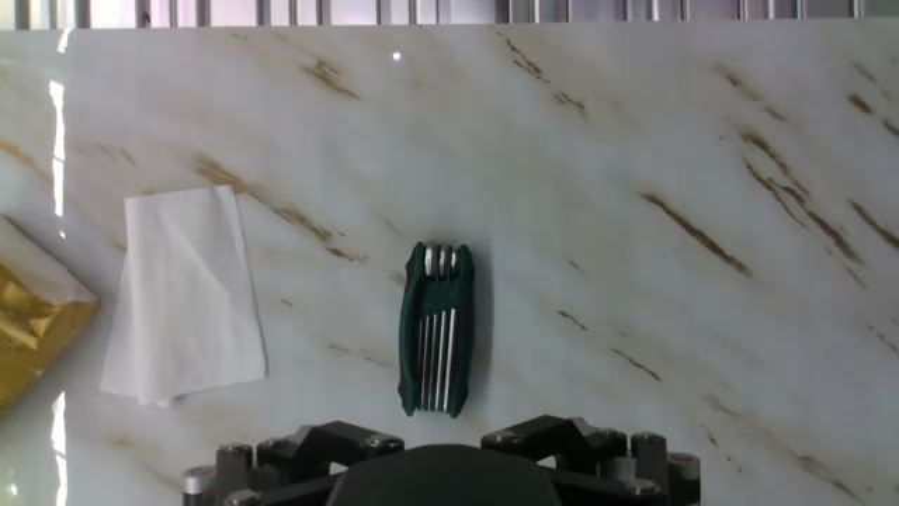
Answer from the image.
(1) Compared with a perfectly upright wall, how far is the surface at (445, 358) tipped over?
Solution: 88°.
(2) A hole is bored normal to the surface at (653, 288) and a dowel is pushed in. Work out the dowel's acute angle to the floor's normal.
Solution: 0°.
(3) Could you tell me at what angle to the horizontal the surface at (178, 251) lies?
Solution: 7°.
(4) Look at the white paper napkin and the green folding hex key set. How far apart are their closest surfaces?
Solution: 9.2cm.
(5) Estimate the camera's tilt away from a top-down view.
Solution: 1°.
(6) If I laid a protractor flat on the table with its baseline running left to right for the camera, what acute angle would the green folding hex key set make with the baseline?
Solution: 90°.
